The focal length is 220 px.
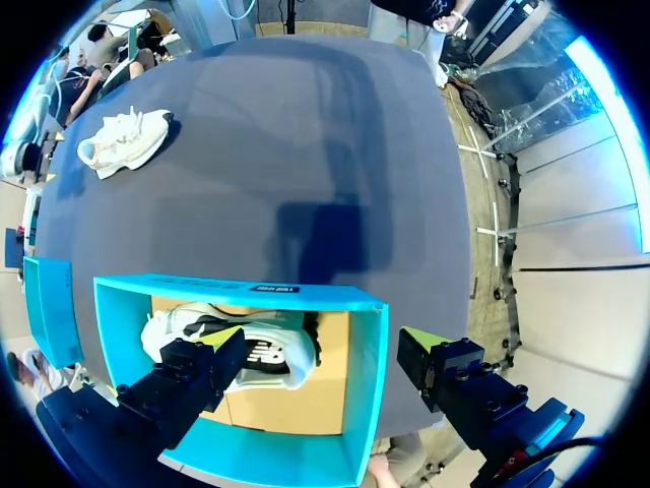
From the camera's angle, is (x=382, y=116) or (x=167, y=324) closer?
(x=167, y=324)

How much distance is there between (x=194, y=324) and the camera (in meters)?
0.240

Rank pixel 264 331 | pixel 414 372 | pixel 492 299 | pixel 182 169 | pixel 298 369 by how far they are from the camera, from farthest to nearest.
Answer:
pixel 492 299, pixel 182 169, pixel 264 331, pixel 298 369, pixel 414 372

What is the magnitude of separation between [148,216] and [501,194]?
200.8 cm

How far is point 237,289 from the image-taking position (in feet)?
0.740

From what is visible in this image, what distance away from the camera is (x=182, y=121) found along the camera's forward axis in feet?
1.065

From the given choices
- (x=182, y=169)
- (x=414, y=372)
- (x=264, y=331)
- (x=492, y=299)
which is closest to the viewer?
(x=414, y=372)

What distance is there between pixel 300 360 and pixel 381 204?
10.20 inches

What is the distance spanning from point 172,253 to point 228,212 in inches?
5.04

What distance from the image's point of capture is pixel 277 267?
31.7 cm

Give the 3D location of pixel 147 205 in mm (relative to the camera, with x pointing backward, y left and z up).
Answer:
(-308, 341, 83)

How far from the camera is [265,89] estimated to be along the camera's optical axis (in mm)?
340

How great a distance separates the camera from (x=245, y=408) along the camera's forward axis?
0.287 metres

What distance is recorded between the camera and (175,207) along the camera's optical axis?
0.312 m

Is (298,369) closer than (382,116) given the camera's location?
Yes

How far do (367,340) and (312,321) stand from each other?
0.108 metres

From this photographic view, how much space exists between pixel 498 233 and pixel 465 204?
1.276 m

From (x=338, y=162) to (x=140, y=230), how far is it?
39.6cm

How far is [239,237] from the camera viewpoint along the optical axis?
0.317 meters

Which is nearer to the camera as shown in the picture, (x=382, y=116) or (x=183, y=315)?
(x=183, y=315)

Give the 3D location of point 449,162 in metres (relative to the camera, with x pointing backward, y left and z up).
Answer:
(-0.354, -0.254, 0.175)

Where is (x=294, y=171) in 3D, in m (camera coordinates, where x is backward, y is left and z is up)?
(-0.331, 0.048, 0.125)

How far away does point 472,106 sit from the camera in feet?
3.905
